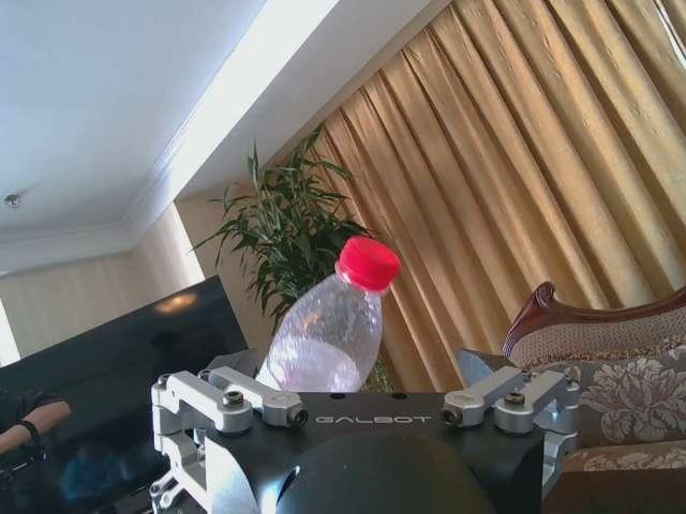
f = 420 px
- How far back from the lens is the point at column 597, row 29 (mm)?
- 1788 millimetres
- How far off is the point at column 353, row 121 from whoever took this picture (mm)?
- 2697 millimetres
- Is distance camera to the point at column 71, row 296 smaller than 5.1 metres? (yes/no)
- yes
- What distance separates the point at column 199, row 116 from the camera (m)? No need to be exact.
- 2.37 metres
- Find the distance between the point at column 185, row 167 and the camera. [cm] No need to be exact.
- 259 centimetres
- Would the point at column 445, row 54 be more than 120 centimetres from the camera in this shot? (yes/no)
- yes
